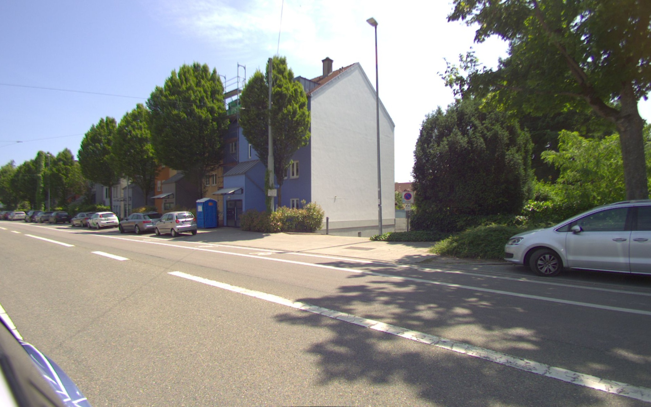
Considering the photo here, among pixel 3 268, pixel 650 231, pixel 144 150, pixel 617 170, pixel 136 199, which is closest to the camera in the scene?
pixel 650 231

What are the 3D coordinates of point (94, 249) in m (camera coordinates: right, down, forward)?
(-8.35, 1.70, 12.52)

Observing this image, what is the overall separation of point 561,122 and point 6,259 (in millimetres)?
30420

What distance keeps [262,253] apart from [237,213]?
15549 millimetres

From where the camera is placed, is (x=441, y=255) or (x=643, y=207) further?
(x=441, y=255)

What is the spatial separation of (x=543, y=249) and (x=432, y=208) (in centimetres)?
811

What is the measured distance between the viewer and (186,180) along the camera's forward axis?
28717mm

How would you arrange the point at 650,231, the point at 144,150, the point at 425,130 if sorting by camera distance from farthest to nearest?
1. the point at 144,150
2. the point at 425,130
3. the point at 650,231

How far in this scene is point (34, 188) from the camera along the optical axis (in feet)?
198

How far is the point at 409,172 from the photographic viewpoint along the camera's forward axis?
1636cm

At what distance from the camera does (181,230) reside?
2065 cm

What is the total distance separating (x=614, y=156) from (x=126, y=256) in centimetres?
1810

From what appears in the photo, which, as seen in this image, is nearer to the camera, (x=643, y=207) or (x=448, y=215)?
(x=643, y=207)

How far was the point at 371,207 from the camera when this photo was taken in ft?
96.2

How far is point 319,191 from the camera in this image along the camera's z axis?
24371mm

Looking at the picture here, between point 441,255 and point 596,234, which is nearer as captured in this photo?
point 596,234

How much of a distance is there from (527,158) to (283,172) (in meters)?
13.7

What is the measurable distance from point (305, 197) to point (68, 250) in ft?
47.0

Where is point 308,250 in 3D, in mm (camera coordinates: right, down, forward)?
(-490, 1846, 13322)

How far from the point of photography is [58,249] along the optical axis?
1311 centimetres

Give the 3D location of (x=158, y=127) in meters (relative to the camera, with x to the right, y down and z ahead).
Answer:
(-12.65, -5.70, 26.46)

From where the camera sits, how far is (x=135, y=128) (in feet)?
114

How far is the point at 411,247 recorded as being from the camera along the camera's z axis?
13.2 m
